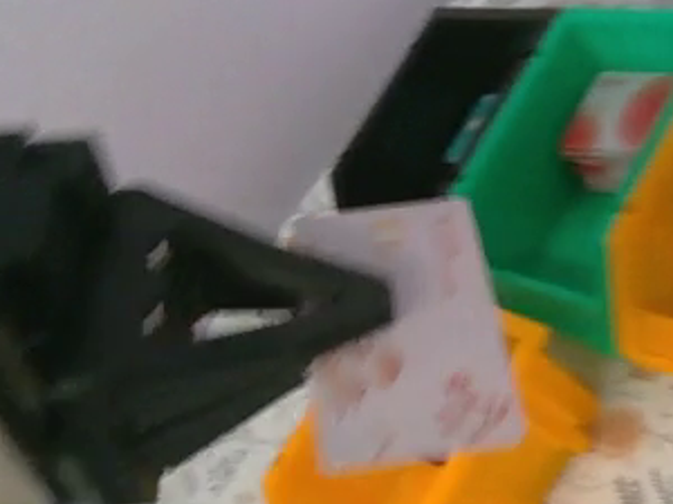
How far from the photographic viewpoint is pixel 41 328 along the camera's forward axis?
253mm

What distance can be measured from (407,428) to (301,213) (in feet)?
1.764

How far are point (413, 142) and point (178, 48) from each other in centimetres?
21.4

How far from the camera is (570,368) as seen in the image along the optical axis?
0.517 metres

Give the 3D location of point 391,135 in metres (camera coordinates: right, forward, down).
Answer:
(0.039, 0.653, -0.078)

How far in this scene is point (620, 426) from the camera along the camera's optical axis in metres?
0.475

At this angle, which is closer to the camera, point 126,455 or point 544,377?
point 126,455

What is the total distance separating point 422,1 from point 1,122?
35.8cm

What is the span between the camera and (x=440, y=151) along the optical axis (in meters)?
0.675

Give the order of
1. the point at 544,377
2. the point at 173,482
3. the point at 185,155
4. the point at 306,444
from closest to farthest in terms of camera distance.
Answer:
the point at 544,377, the point at 306,444, the point at 173,482, the point at 185,155

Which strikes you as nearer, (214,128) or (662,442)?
(662,442)

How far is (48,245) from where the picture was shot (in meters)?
0.245

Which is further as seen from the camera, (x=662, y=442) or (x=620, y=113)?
(x=620, y=113)

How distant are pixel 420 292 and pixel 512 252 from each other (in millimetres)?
297

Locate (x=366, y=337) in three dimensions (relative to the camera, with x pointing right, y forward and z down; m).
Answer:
(0.009, 0.271, 0.024)

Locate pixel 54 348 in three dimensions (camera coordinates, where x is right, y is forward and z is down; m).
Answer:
(-0.067, 0.250, 0.024)

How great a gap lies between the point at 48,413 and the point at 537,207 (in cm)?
38.0

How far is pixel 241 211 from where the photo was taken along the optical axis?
0.829 m

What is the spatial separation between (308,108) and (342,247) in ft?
1.812

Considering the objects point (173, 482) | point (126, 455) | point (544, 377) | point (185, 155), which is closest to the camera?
point (126, 455)

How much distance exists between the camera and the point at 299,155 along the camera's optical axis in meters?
0.839

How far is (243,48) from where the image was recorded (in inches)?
31.02

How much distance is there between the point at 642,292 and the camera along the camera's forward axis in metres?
0.449
